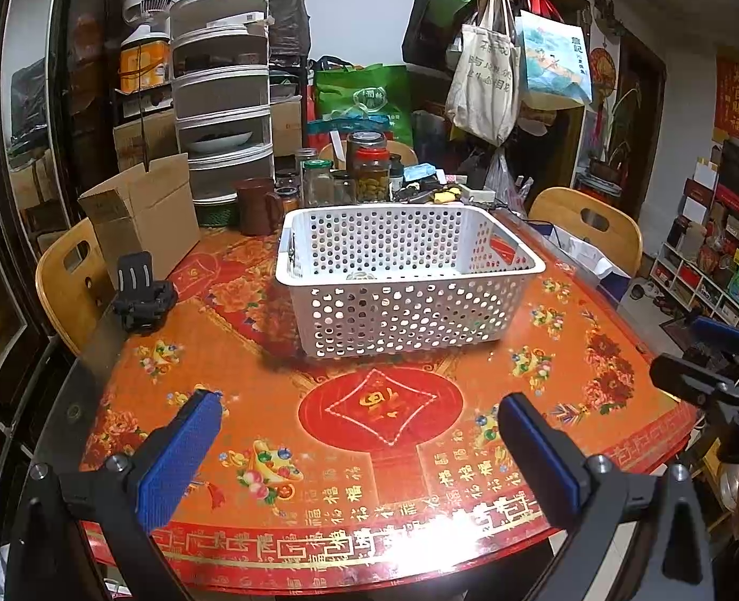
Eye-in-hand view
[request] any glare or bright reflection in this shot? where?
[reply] yes, on the tabletop near the front edge
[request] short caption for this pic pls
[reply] White basket on a festive red table
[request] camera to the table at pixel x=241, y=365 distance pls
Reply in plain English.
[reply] Estimated at 37.8 centimeters.
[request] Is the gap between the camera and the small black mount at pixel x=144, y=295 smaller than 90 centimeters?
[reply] Yes
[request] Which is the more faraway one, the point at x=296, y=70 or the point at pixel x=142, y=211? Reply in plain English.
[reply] Farther: the point at x=296, y=70
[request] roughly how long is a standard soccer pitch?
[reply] about 105 metres
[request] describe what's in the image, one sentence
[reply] A white perforated plastic basket sits on a table with a red and orange patterned covering, with jars, a cardboard box, wooden chairs and hanging bags around it and two gripper fingers in the foreground.
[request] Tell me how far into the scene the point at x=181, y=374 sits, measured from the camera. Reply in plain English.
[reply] It's roughly 35.4 centimeters from the lens.
